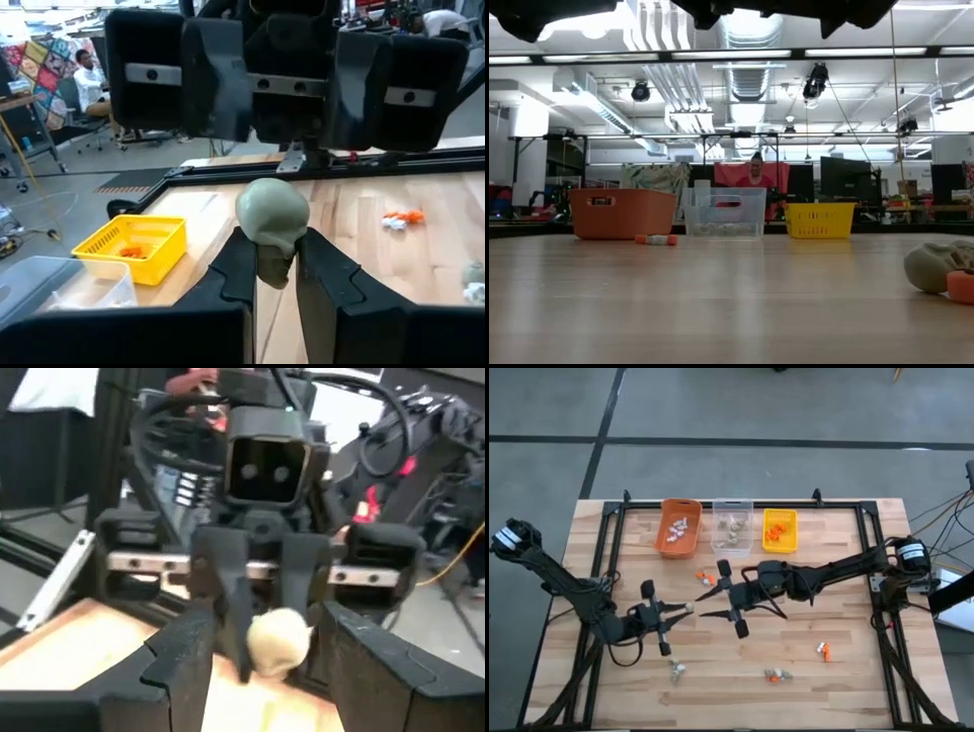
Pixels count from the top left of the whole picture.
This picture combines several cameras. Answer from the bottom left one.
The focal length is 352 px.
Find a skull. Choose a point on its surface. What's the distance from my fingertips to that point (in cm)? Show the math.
Where the fingertips would meet: at (273, 620), depth: about 10.9 cm
Skull: at (277, 639), depth: about 12.6 cm
Ahead = object depth - fingertip depth = 12.6 - 10.9 = 1.7 cm
Right of the fingertips: about 0.3 cm
Down from the fingertips: about 1.0 cm
Total distance = sqrt(ahead^2 + right^2 + down^2) = sqrt(1.7^2 + 0.3^2 + 1.0^2) = 2.0 cm
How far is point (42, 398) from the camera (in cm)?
264.0
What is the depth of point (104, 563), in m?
0.199
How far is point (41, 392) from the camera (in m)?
2.616
